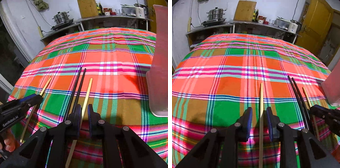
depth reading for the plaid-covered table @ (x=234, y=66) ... 18 centimetres
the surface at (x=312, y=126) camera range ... 11 centimetres
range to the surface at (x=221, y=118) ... 10 centimetres
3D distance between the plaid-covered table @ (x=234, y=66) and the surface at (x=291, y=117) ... 16 centimetres
